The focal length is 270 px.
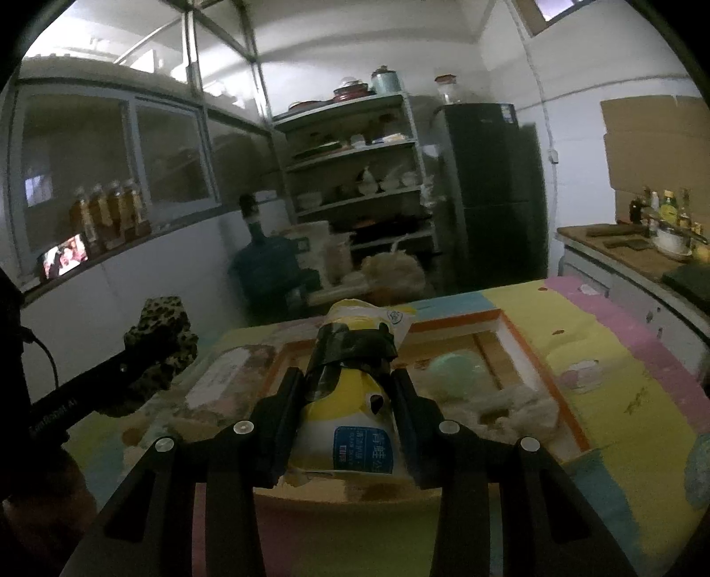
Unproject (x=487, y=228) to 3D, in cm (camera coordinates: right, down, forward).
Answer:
(94.6, -50.6, 165.1)

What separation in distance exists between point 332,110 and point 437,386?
6.685 ft

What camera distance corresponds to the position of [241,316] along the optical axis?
1.058 m

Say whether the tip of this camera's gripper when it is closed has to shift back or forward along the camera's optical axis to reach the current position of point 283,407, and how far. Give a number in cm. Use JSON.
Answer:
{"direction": "back", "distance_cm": 4.1}

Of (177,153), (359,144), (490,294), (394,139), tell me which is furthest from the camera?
(359,144)

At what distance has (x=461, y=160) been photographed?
1480 mm

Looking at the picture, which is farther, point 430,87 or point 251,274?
point 430,87

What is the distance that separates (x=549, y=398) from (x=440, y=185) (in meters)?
2.086

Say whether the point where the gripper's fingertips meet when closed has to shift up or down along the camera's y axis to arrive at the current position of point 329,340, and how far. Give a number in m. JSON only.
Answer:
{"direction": "up", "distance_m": 0.019}

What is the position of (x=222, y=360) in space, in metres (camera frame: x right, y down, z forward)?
(-0.159, 0.073, 0.312)

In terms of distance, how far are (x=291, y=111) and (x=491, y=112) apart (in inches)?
54.98

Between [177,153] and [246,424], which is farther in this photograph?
[177,153]

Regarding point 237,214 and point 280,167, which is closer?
point 237,214

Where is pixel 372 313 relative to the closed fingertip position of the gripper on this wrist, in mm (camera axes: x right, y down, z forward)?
(12, -31, 15)

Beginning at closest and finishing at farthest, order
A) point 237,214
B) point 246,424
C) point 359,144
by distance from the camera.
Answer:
point 246,424 < point 237,214 < point 359,144

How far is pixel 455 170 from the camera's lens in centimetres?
153.7

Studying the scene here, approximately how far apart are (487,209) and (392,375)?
1861mm

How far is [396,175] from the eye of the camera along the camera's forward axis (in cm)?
180.6

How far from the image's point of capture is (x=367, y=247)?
6.181 ft

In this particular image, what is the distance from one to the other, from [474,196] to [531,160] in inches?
22.02

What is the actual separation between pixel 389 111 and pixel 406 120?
24.7 cm

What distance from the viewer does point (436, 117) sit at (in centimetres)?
155.4

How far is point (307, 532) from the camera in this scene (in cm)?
15.0

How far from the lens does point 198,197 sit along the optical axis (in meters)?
1.001

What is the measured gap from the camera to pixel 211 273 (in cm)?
91.0

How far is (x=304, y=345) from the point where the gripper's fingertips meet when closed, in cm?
24.5

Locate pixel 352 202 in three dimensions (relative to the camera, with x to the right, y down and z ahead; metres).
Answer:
(0.024, -0.709, 1.839)
